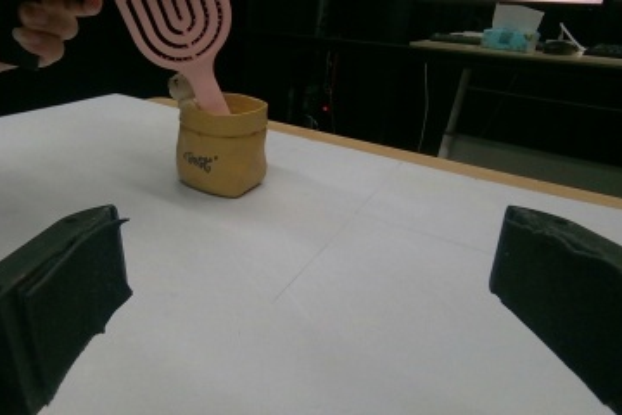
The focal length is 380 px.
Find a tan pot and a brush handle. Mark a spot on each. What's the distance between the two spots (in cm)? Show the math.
Tan pot: at (222, 158), depth ~ 31.7 cm
Brush handle: at (12, 56), depth ~ 24.7 cm
Difference across the image ~ 14.2 cm
Depth difference = 31.7 - 24.7 = 7.0 cm
Distance = sqrt(difference across the image**2 + depth difference**2) = sqrt(14.2**2 + 7.0**2) = 15.8 cm
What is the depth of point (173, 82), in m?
0.312
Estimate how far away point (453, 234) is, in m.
0.299
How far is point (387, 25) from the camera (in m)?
1.485
